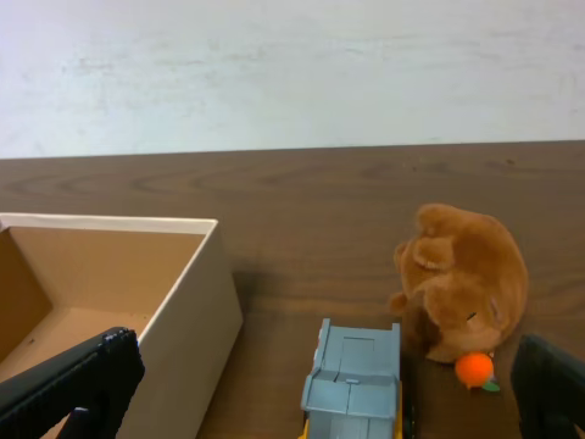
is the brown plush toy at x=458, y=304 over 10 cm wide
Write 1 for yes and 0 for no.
0

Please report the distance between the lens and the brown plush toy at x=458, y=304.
I'd say 25 cm.

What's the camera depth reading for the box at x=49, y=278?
33 cm.

